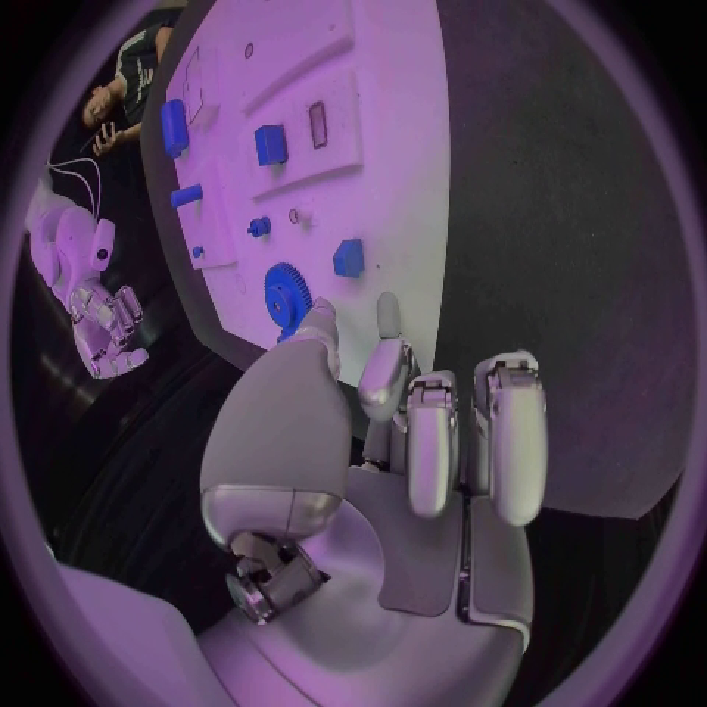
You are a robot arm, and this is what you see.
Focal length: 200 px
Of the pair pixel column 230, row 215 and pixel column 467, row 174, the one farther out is pixel column 230, row 215.
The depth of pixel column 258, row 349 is 29.1 cm.
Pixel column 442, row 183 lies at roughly 8.9 cm from the camera.
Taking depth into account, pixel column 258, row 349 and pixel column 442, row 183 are 29.5 cm apart.
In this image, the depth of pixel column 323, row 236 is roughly 14.2 cm.
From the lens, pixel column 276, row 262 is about 18.0 cm away.
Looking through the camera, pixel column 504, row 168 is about 7.0 cm away.
